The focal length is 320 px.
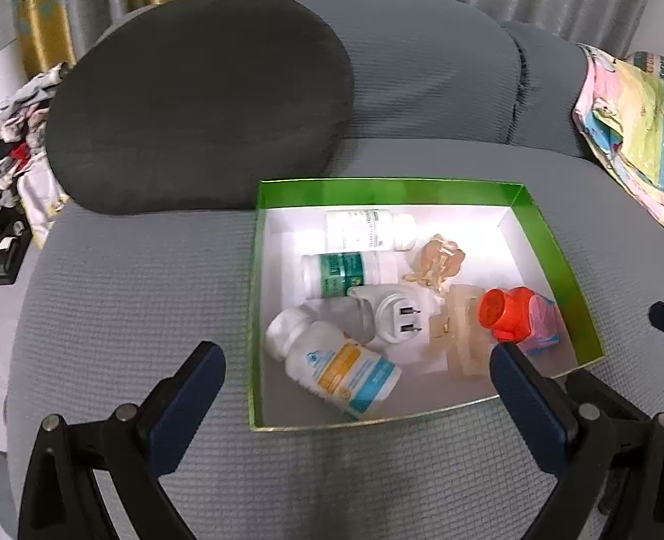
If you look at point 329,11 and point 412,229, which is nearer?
point 412,229

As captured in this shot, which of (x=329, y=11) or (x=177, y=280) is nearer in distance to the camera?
(x=177, y=280)

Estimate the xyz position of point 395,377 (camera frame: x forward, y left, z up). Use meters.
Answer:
(0.198, -0.040, -0.071)

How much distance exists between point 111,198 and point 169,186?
0.082m

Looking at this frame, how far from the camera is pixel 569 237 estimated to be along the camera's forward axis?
13.47 inches

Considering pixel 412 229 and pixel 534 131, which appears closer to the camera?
pixel 412 229

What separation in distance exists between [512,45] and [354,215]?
470 mm

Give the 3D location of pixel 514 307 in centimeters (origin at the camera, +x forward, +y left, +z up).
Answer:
(21.9, -14.2, -3.1)

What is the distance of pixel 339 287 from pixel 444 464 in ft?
0.548

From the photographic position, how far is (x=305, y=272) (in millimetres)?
253

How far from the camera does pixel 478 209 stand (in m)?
0.306

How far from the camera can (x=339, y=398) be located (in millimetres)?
195

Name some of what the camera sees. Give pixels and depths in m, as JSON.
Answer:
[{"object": "dark rounded cushion", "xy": [195, 107], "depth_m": 0.271}, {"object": "translucent beige clip", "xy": [459, 335], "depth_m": 0.242}, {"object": "grey waffle-textured sofa seat", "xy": [117, 288], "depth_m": 0.271}]

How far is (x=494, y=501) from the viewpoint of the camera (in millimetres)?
178

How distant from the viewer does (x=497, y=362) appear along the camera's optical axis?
0.323ft

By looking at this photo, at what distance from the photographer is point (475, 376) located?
0.241m

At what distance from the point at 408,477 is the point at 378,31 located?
1.739 feet

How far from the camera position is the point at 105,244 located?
0.298 m
